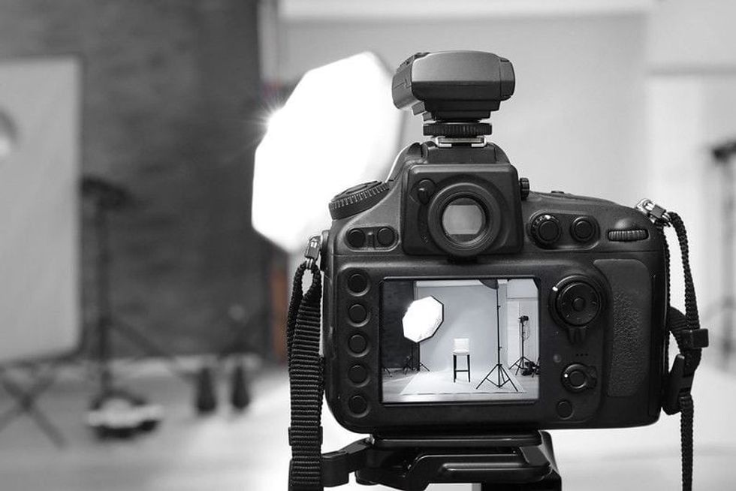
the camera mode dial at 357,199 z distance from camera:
52.4 cm
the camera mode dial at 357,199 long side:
2.8 cm
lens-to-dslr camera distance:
51.1 cm
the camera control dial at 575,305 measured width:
2.2 cm
